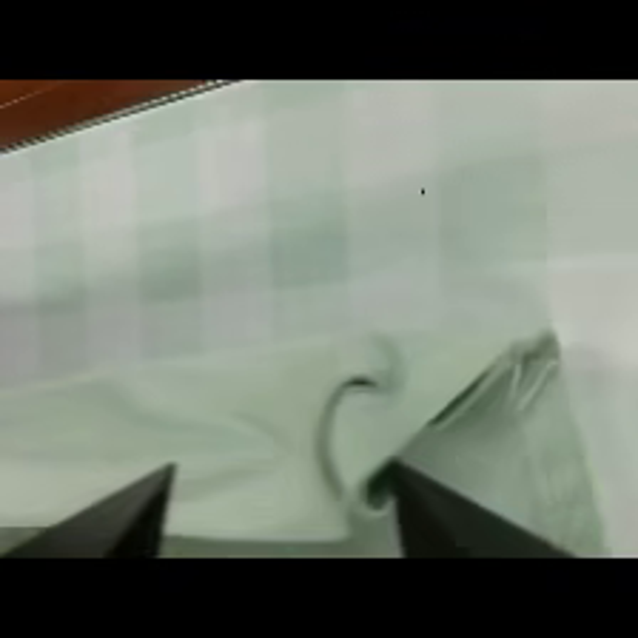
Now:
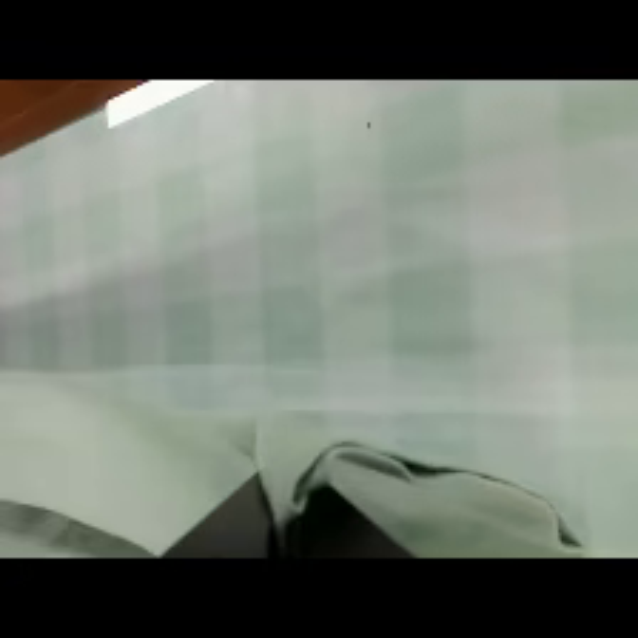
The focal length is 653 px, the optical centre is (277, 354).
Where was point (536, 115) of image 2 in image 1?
out of view
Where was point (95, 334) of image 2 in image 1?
[59, 420]
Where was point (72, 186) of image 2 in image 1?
[28, 242]
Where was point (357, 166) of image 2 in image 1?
[413, 258]
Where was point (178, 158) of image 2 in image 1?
[172, 223]
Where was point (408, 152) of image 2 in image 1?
[481, 249]
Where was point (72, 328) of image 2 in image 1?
[28, 411]
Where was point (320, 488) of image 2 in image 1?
on the gripper
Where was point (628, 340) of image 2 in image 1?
out of view
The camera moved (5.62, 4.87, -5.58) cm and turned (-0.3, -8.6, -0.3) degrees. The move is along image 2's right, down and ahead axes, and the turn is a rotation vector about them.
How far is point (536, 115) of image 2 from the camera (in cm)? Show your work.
Same point in image 1: out of view, so can't triangulate
Depth by eye ≈ 25.6 cm
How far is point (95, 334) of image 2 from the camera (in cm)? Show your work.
Same point in image 1: (59, 420)
Lens distortion: small
Corrected for the turn = (59, 420) rotated by (0.3, 8.6, 0.3) degrees = (163, 413)
Disparity in y = 413 − 334 = 79 px
Pixels from centre = 413 − 354 = 59 px
Depth = (focal length × move down − pixels from centre × move ahead) ÷ disparity = (653 × 4.87 − 59 × (-5.58)) ÷ 79 = (3180.11 − (-329.22)) ÷ 79 = 3509.33 ÷ 79 = 44.4 cm
